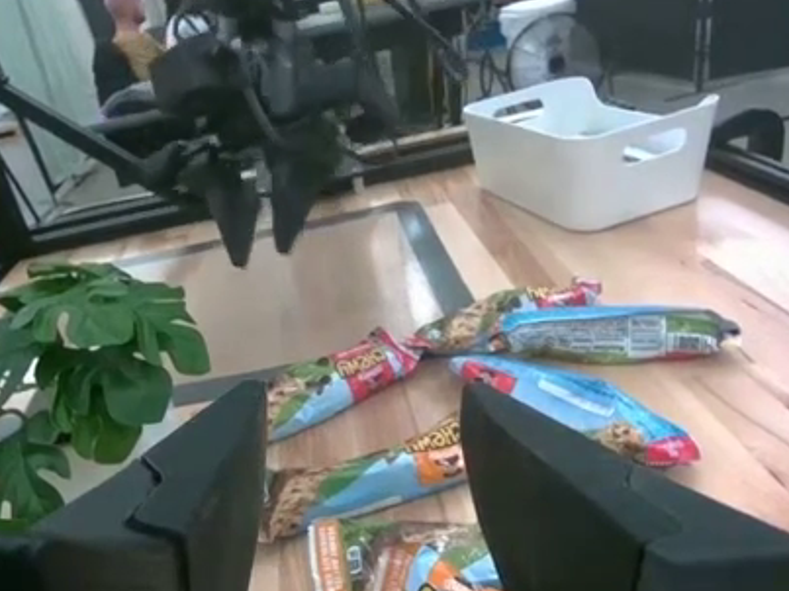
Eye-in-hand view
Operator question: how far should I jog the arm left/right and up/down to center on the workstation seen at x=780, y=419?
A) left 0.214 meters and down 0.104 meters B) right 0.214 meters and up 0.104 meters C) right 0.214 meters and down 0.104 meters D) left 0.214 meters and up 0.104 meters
C) right 0.214 meters and down 0.104 meters
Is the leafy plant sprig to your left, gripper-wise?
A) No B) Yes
B) Yes
